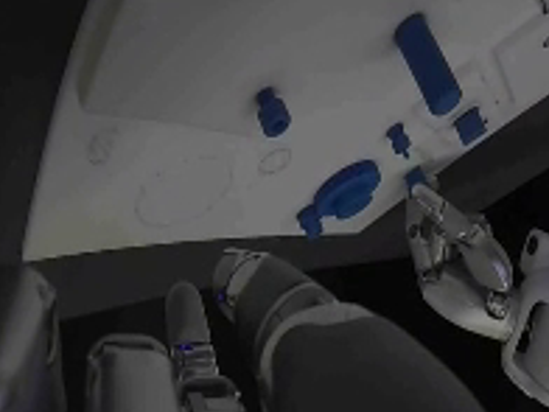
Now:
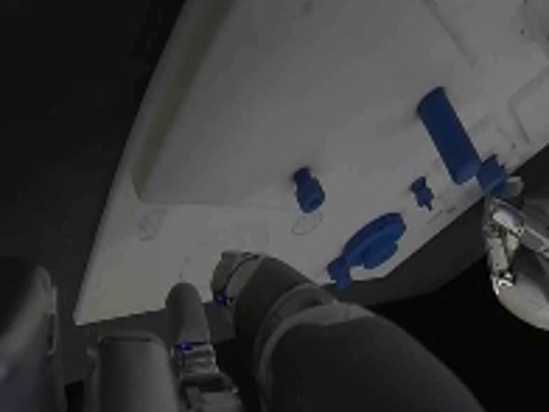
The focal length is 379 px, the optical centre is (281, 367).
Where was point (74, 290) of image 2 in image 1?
[21, 220]
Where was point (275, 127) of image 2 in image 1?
[236, 34]
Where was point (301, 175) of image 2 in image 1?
[264, 95]
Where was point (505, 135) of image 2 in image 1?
[488, 87]
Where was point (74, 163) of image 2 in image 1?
[16, 72]
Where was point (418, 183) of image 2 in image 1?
[395, 129]
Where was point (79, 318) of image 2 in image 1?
[28, 253]
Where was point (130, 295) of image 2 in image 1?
[84, 230]
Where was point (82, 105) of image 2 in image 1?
[25, 4]
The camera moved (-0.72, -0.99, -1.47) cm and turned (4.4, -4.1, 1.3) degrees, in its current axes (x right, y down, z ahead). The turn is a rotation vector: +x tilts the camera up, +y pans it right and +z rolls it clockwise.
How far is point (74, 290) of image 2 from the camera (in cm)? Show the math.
Match in image 1: (21, 220)
Lens distortion: too large to triangulate
Estimated depth ~ 19.1 cm
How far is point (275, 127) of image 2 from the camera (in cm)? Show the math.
Match in image 1: (236, 34)
Lens distortion: too large to triangulate
Estimated depth ~ 13.4 cm
